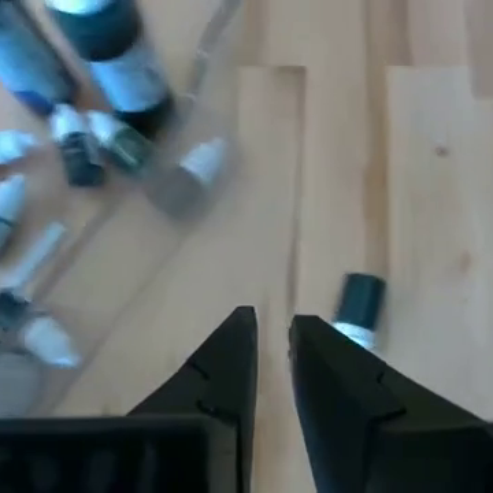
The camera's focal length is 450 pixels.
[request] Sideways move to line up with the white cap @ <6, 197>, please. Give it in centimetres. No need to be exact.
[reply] left: 13 centimetres
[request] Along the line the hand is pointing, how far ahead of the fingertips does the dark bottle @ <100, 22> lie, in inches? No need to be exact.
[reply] roughly 4 inches
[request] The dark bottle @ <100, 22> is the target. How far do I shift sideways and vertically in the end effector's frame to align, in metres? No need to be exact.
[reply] left: 0.06 metres / up: 0.08 metres
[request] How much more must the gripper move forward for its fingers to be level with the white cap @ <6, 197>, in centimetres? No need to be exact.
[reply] roughly 14 centimetres
